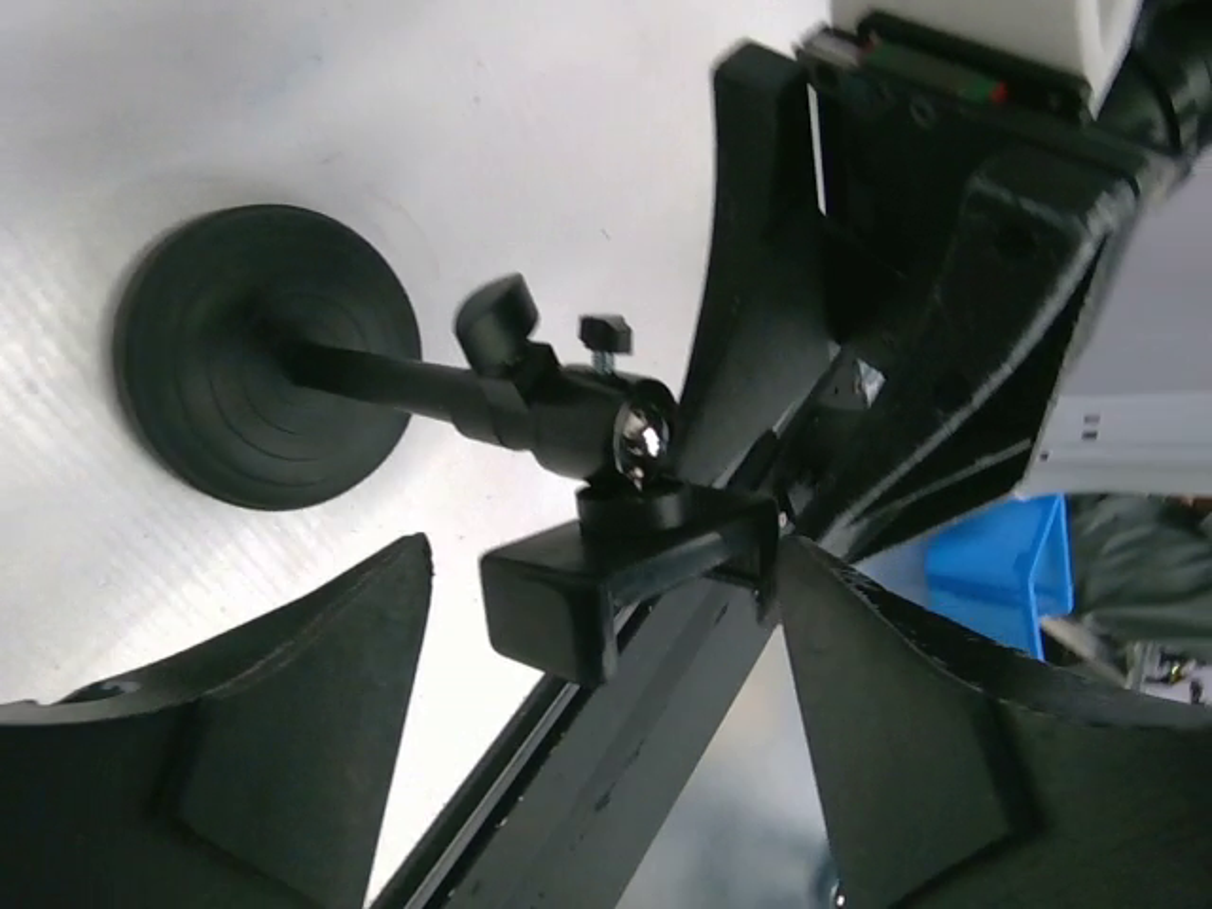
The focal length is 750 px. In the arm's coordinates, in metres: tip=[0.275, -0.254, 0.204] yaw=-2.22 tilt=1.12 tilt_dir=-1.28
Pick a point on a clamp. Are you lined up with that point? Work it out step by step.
Clamp: pixel (614, 570)
Spot straight below the gripper: (578, 548)
Error right in the image ≈ 0.002 m
Error up in the image ≈ -0.005 m
Image right, in the arm's axes = (cos(yaw), sin(yaw)) = (cos(-2.22), sin(-2.22)) = (-0.605, -0.797)
Image up, in the arm's axes = (-sin(yaw), cos(yaw)) = (0.797, -0.605)
Move = error right × image right + error up × image up = 0.002 × (-0.605, -0.797) + (-0.005) × (0.797, -0.605) = (-0.005, 0.001) m
Target = tip + move = (0.275, -0.254) + (-0.005, 0.001) = (0.270, -0.253) m
Length of the move = √((-0.005)² + 0.001²) = 0.005 m
Lined up (within 0.02 m)? 0.005 < 0.02, so yes
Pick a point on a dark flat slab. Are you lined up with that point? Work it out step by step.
Dark flat slab: pixel (569, 807)
Spot straight below the gripper: (578, 548)
Error right in the image ≈ 0.186 m
Error up in the image ≈ -0.198 m
Image right, in the arm's axes = (cos(yaw), sin(yaw)) = (cos(-2.22), sin(-2.22)) = (-0.605, -0.797)
Image up, in the arm's axes = (-sin(yaw), cos(yaw)) = (0.797, -0.605)
Move = error right × image right + error up × image up = 0.186 × (-0.605, -0.797) + (-0.198) × (0.797, -0.605) = (-0.270, -0.028) m
Target = tip + move = (0.275, -0.254) + (-0.270, -0.028) = (0.005, -0.282) m
Length of the move = √((-0.270)² + (-0.028)²) = 0.271 m
Lined up (within 0.02 m)? 0.271 ≥ 0.02, so no
